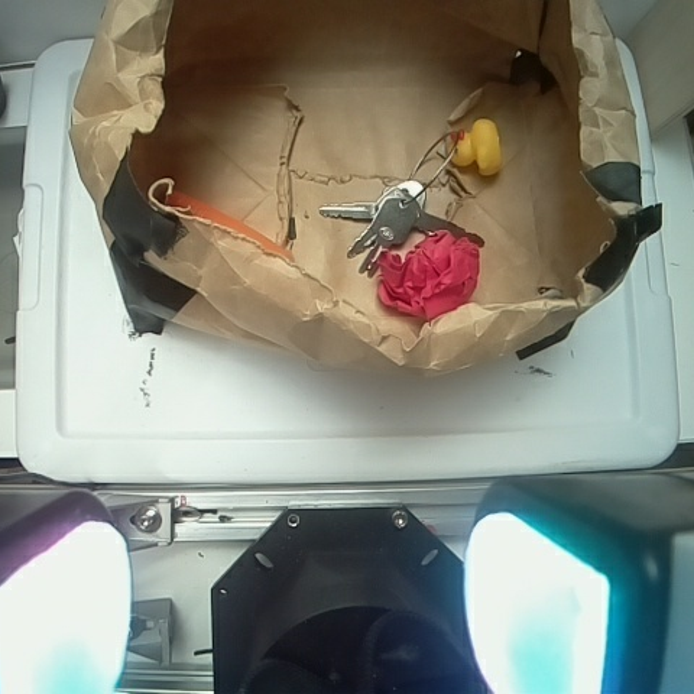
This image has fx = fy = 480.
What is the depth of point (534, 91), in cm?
27.8
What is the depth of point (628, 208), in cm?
17.3
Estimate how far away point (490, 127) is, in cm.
26.7
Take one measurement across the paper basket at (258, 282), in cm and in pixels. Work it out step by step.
Real size ≈ 22.4 cm
Opposite edges: (86, 186), (639, 186)
Apparent size = 639 − 86 = 553 px
